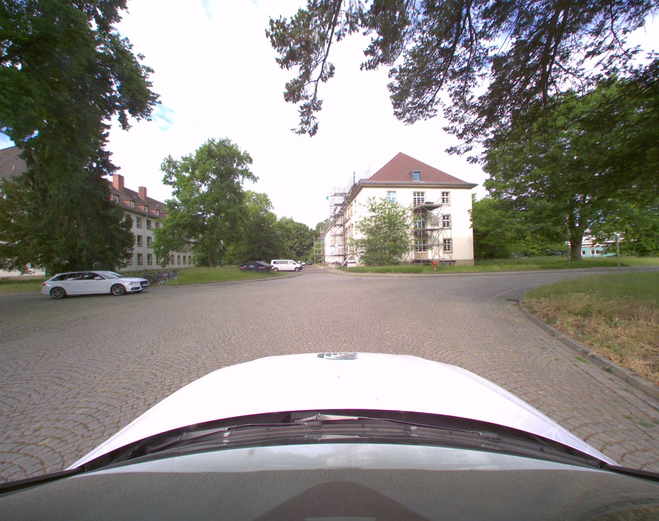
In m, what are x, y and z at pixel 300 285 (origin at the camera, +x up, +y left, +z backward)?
(-1.66, 2.12, -15.72)

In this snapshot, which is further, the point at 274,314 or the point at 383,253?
the point at 383,253

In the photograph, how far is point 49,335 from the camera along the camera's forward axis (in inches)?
236

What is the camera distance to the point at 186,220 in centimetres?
3680

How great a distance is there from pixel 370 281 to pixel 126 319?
13.2 metres

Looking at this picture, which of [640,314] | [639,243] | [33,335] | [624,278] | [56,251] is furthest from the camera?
[639,243]

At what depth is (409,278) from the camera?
18836mm

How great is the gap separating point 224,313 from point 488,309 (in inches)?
316

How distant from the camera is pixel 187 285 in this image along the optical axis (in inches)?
782

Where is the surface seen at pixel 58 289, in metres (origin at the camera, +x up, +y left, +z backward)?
(-1.61, 14.64, -13.07)

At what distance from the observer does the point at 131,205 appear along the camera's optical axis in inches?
1863

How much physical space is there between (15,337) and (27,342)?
121cm

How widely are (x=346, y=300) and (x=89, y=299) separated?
13.7 meters

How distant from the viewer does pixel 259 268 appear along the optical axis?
86.1 ft

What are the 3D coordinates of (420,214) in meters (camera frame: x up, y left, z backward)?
(5.84, -11.35, -32.48)

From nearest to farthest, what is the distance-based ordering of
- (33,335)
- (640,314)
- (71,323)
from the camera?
(640,314) < (33,335) < (71,323)

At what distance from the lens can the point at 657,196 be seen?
4520mm

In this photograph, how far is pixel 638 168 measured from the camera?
3.81 m

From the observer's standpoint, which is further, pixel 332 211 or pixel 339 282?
pixel 332 211

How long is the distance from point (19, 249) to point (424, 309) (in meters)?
32.8

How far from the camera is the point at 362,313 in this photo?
7016 mm

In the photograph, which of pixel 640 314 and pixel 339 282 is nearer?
pixel 640 314

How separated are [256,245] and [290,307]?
160 feet
